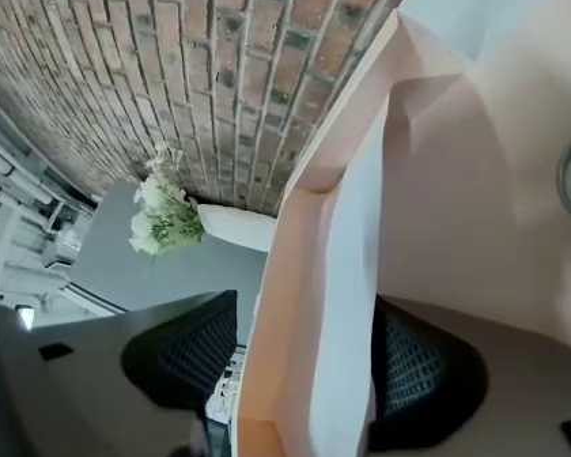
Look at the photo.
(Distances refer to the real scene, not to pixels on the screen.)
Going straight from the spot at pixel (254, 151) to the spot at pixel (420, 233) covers 516 millimetres.
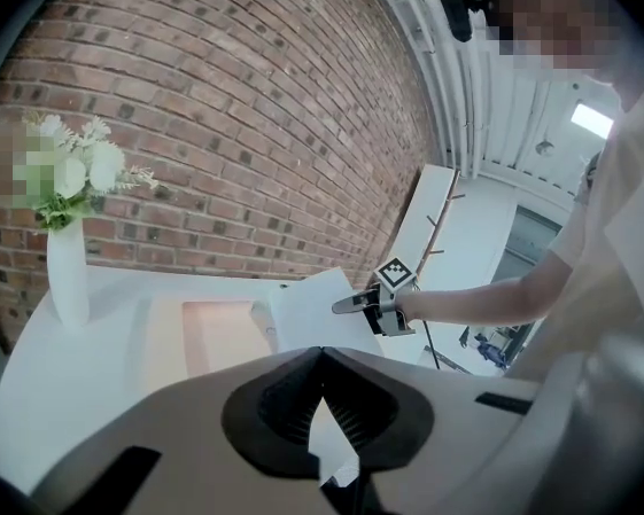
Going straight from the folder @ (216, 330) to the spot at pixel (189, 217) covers 341 millimetres.
